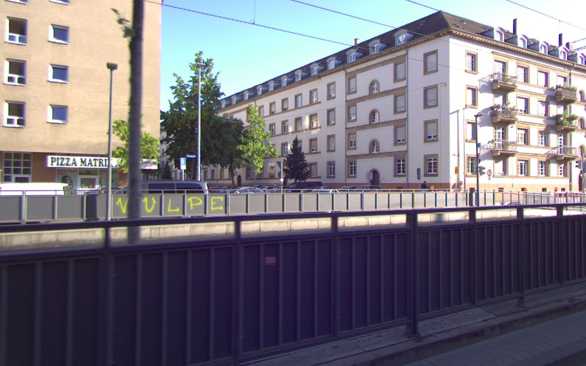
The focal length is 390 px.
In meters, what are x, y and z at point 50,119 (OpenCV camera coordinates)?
(-16.74, -4.27, 28.79)

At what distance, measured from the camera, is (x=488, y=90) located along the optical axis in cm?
3661

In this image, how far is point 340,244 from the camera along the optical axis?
908 cm

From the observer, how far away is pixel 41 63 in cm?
2853

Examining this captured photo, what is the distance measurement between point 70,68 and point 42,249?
24.5 m

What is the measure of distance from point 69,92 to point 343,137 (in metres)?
27.5

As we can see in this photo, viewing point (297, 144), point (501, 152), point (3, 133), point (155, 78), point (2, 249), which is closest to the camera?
point (2, 249)

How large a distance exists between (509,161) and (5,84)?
42.6 m

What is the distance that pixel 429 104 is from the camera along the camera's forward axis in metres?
35.9

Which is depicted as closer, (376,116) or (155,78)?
(155,78)

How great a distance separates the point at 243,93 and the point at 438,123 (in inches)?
1616

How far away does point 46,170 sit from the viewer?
29.8 m

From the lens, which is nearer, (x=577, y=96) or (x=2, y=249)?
(x=2, y=249)

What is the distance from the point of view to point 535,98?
40.1 metres

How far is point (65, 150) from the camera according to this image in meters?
30.3

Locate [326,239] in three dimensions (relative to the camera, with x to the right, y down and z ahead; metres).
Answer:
(0.88, 1.38, 9.88)

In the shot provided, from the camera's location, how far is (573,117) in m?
43.0

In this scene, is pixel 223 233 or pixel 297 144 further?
pixel 297 144

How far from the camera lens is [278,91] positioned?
58.7m

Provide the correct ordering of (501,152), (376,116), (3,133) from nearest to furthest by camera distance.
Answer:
(3,133) → (501,152) → (376,116)

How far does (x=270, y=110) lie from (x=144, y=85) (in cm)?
3100

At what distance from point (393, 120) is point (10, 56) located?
104ft

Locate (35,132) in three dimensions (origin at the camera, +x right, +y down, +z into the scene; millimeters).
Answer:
(-17484, -3359, 28415)
